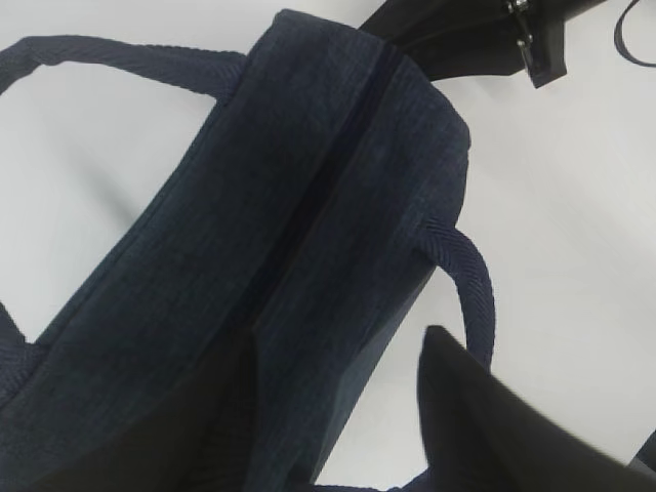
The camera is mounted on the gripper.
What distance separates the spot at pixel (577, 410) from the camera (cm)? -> 35.7 cm or so.
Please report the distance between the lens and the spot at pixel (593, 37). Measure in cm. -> 39.4 cm from the camera.
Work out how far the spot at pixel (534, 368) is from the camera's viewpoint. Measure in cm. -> I'd say 35.8 cm.
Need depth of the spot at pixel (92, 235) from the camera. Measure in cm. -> About 33.6 cm.
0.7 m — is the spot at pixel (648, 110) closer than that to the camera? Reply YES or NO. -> YES
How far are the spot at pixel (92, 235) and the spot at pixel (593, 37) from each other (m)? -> That's roughly 0.397 m.
